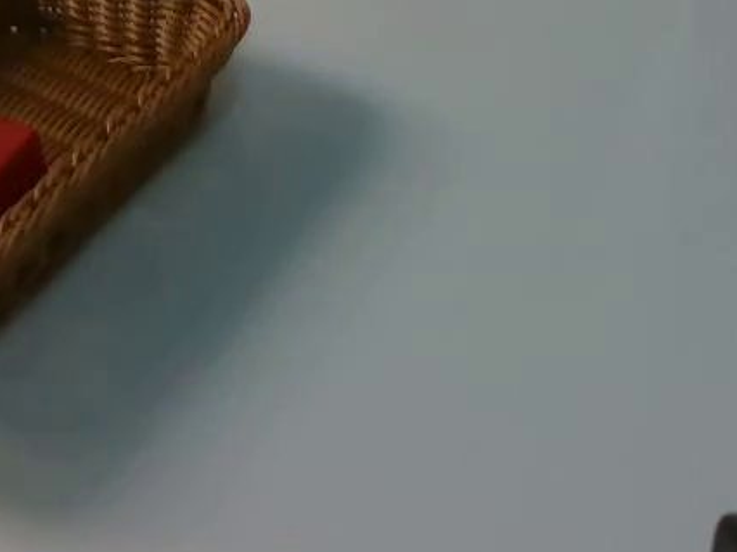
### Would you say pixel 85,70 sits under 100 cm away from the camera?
Yes.

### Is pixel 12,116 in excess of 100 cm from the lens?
No.

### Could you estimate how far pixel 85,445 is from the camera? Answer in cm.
About 46.1 cm.

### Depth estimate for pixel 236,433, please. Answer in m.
About 0.466 m.

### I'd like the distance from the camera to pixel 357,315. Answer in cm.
About 51.3 cm.

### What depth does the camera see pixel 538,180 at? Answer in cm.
About 58.0 cm.

